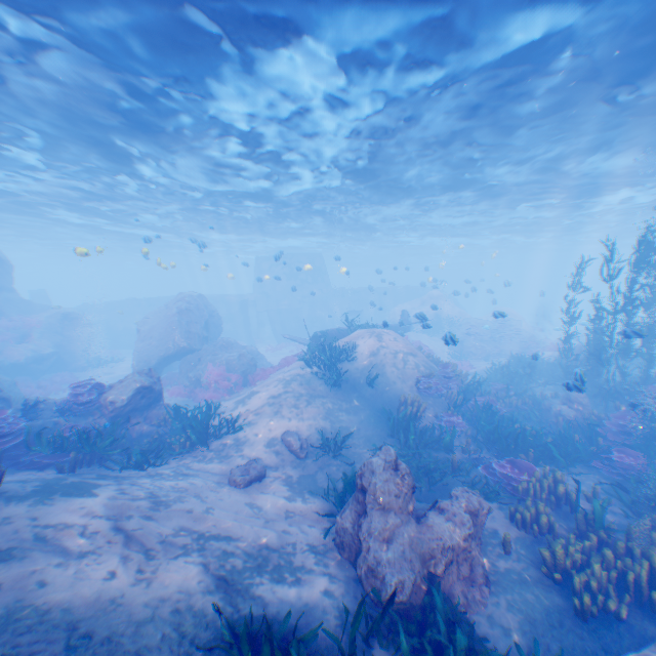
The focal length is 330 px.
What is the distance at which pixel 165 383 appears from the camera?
66.3ft

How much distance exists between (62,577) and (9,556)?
857mm

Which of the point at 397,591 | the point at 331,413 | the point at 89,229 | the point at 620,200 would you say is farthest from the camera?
the point at 89,229

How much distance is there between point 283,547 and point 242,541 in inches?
33.2

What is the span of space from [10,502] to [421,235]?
134 ft

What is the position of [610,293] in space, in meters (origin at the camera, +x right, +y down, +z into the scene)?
(11.52, -1.40, 13.38)

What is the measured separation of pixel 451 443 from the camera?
37.7 ft

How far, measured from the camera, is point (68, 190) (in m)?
21.7

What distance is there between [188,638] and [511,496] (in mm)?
7925

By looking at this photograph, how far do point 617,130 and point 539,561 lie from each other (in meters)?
17.8

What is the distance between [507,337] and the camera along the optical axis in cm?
2922

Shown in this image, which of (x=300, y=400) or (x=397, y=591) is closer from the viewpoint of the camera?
(x=397, y=591)

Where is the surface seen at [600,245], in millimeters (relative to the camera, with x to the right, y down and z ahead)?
(42236, -12806, 50906)

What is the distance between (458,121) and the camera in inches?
537

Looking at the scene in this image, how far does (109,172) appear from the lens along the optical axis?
18.8 meters

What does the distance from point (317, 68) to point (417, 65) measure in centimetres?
314

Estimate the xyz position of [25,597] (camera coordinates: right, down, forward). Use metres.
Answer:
(-3.83, 3.40, 4.14)

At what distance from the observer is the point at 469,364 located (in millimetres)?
24406

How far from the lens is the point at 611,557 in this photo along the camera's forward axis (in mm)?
6328

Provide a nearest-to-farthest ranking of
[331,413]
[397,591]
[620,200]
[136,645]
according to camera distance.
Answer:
[136,645] < [397,591] < [331,413] < [620,200]

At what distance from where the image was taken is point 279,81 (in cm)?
1095

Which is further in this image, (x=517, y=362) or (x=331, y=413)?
(x=517, y=362)

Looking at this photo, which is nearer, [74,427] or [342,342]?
[74,427]
